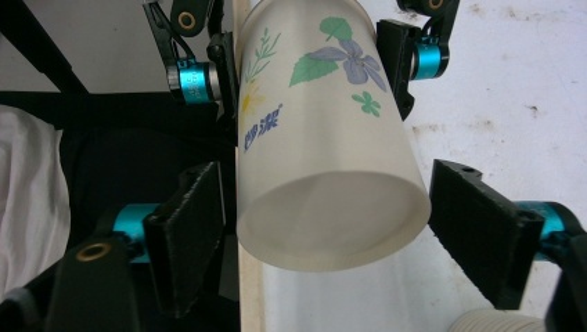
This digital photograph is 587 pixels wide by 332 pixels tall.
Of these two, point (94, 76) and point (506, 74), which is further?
point (94, 76)

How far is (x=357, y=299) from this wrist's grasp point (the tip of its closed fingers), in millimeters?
142

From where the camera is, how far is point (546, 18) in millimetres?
321

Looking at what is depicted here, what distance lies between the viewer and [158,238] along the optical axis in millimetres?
67

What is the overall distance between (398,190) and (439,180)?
0.083 feet

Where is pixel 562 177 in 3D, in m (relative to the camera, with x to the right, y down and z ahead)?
(0.229, 0.010, 0.253)

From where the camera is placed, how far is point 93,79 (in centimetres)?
97.7

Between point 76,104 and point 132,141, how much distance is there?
0.182 metres

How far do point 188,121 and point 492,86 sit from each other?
0.385 m

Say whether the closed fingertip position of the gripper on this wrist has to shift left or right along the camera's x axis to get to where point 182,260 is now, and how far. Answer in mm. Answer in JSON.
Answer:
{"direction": "left", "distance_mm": 36}

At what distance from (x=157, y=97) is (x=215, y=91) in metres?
0.421

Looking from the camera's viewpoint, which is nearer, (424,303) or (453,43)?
(424,303)

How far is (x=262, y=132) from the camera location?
0.283 ft

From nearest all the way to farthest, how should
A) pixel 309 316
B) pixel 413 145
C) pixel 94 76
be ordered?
1. pixel 309 316
2. pixel 413 145
3. pixel 94 76

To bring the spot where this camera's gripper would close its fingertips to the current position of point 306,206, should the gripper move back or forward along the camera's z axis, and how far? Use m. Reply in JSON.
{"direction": "back", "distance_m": 0.030}

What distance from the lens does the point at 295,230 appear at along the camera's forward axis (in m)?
0.091

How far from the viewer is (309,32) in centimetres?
10.3

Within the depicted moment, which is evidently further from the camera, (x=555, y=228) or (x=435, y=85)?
(x=435, y=85)

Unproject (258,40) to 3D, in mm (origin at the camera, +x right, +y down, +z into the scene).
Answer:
(-13, -47, 113)

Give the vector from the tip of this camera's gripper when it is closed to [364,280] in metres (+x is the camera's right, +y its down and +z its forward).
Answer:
(0.044, 0.078, 0.108)

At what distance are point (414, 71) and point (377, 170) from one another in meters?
0.069

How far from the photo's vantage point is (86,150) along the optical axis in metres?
0.372

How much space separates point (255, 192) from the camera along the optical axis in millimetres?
79

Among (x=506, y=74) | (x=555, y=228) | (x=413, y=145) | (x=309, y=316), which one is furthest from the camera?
(x=506, y=74)

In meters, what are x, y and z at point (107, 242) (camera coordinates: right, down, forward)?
(-0.040, 0.016, 0.064)

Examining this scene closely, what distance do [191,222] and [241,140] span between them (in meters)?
0.029

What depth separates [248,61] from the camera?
0.366 ft
